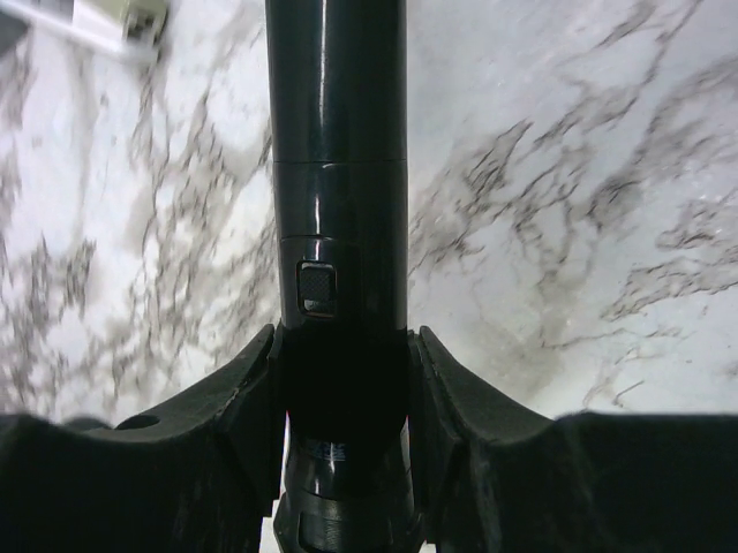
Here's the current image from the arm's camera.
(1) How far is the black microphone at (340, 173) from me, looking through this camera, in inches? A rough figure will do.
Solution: 4 in
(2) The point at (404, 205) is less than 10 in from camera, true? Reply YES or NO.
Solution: YES
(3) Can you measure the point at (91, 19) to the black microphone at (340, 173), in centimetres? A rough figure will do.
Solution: 23 cm
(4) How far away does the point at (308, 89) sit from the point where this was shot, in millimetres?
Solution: 107 mm
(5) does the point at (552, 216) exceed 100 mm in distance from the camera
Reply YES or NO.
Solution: YES
